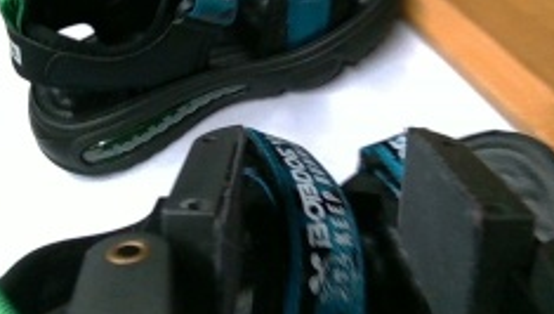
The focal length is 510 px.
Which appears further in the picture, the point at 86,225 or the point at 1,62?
the point at 1,62

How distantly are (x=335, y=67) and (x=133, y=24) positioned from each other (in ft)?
0.34

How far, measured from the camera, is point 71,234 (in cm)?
22.8

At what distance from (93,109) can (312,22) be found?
0.343ft

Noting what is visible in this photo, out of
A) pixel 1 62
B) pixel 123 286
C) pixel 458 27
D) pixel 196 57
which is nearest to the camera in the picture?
pixel 123 286

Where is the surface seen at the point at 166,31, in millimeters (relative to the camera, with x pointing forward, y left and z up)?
(195, 43, 48)

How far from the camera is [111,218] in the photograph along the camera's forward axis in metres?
0.23

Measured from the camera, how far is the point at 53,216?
9.29 inches

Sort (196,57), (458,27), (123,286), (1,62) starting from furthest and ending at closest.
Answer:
(1,62) → (458,27) → (196,57) → (123,286)

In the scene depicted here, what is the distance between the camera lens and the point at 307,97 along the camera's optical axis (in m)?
0.25

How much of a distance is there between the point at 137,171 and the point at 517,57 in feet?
0.60

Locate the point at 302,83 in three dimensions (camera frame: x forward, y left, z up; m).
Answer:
(0.242, -0.012, 0.035)

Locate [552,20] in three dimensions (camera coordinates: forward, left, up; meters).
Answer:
(0.240, -0.131, 0.065)

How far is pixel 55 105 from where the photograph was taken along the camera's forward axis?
230mm

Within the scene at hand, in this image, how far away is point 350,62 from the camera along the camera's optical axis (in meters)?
0.24

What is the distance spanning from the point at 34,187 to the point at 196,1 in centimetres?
13.0

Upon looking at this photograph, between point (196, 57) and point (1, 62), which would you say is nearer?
point (196, 57)

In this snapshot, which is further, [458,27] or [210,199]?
[458,27]

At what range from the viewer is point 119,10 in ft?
0.80

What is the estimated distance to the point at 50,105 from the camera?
0.23 meters

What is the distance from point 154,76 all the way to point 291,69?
6.2cm

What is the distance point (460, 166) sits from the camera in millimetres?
83

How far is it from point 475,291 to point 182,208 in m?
0.04
